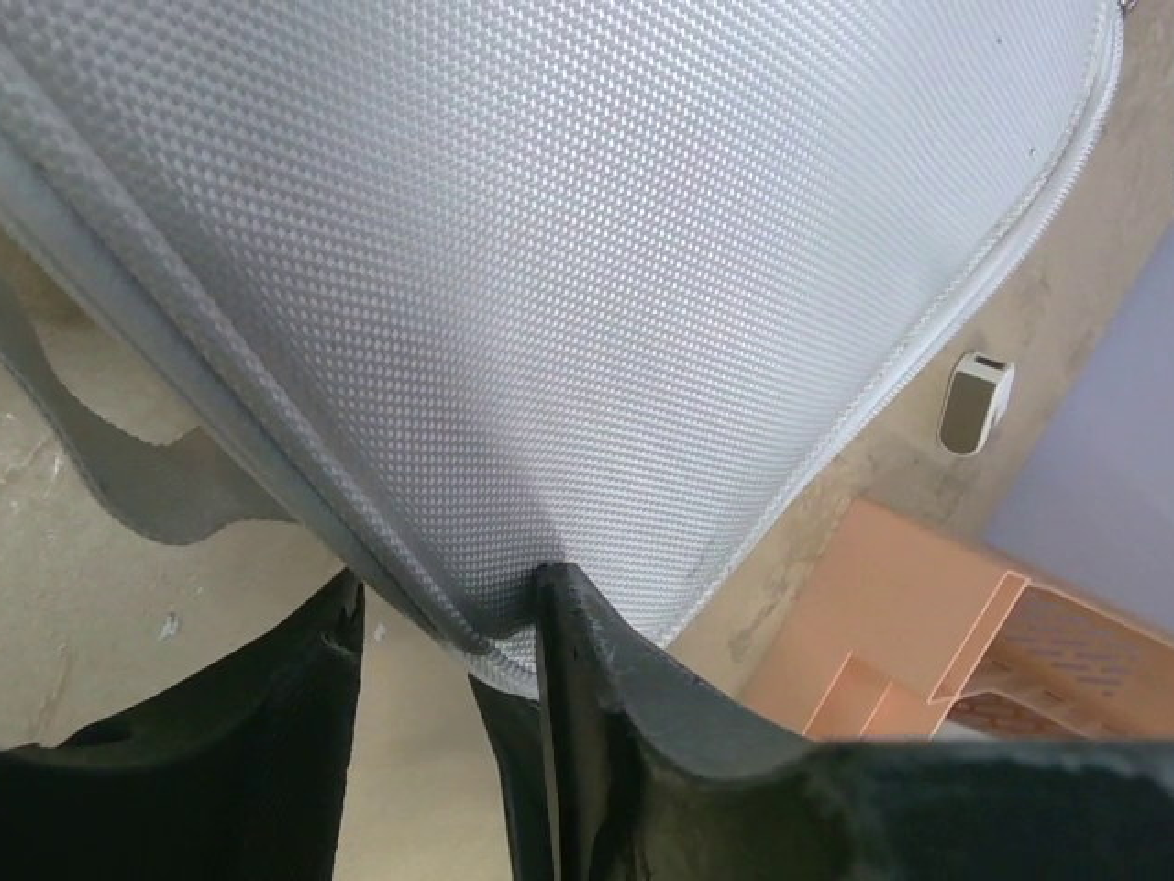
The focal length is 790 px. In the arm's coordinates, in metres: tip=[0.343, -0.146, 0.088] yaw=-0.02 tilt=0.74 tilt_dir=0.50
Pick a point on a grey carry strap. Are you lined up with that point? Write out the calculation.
Grey carry strap: at (177, 490)
Where the gripper would land, going straight down: (464, 581)
Gap right in the picture ≈ -0.029 m
Gap up in the picture ≈ -0.008 m (as if seen from straight overhead; perspective puts the point's pixel above the landing spot)
Picture right, in the arm's axes = (cos(yaw), sin(yaw)) = (cos(-0.02), sin(-0.02)) = (1.000, -0.020)
Picture up, in the arm's axes = (-sin(yaw), cos(yaw)) = (0.020, 1.000)
Move = gap right · picture right + gap up · picture up = -0.029 · (1.000, -0.020) + (-0.008) · (0.020, 1.000) = (-0.029, -0.007) m
Target = tip + move = (0.343, -0.146) + (-0.029, -0.007) = (0.314, -0.153) m
Distance to move = √((-0.029)² + (-0.007)²) = 0.030 m
Lined up (within 0.02 m)? 0.030 ≥ 0.02, so no
